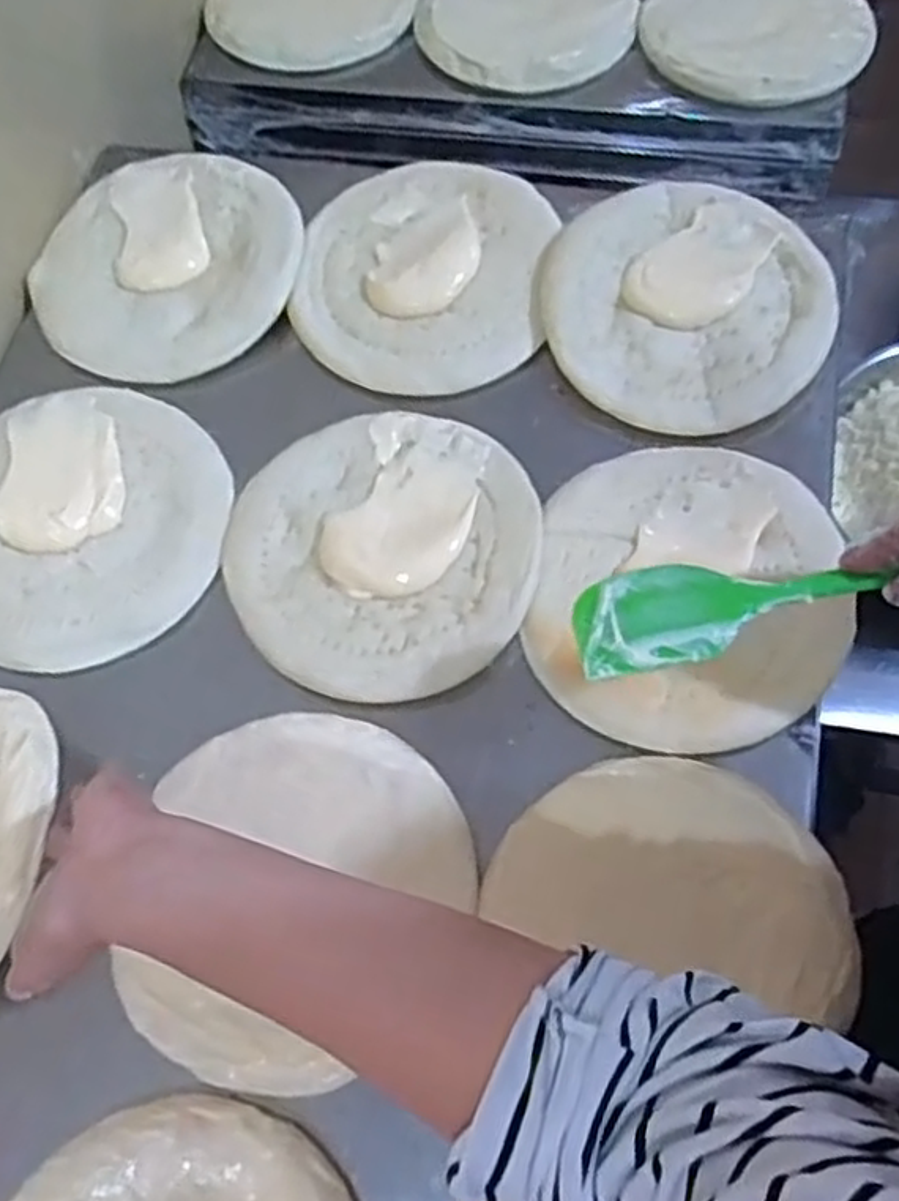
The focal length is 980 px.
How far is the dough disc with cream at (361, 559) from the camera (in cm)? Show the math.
Opposite edges: (220, 561), (540, 561)
Physical size ≈ 20.4 cm
Size in pixels = 540 - 220 = 320 px
Depth = focal length × physical size / size in pixels = 980 × 20.4 / 320 = 62.5 cm
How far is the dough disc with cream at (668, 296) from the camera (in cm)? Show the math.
Opposite edges: (537, 311), (838, 311)
Physical size ≈ 21.2 cm
Size in pixels = 838 - 537 = 301 px
Depth = focal length × physical size / size in pixels = 980 × 21.2 / 301 = 69.0 cm
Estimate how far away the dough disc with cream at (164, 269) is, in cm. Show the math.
Opposite edges: (28, 273), (297, 273)
Physical size ≈ 20.0 cm
Size in pixels = 297 - 28 = 269 px
Depth = focal length × physical size / size in pixels = 980 × 20.0 / 269 = 72.9 cm
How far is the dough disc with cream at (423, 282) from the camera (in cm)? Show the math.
Opposite edges: (290, 292), (536, 291)
Physical size ≈ 18.1 cm
Size in pixels = √((536 - 290)² + (292 - 291)²) = 246 px
Depth = focal length × physical size / size in pixels = 980 × 18.1 / 246 = 72.1 cm
